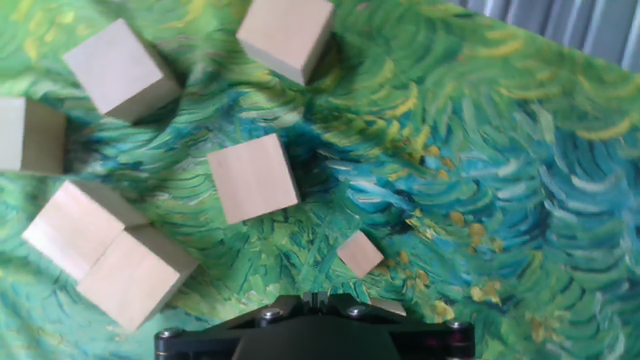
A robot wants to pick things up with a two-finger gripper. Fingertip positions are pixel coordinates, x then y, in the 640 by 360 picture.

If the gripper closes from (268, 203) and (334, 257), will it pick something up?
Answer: No

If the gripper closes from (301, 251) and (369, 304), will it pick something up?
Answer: No

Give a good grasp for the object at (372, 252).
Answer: [[337, 271], [379, 233]]

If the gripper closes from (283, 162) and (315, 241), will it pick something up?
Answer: No

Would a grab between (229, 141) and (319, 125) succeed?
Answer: No

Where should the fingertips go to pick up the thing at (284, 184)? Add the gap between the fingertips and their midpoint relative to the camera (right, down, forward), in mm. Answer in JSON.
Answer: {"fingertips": [[212, 193], [301, 166]], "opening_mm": 81, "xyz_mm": [-57, 3, 392]}

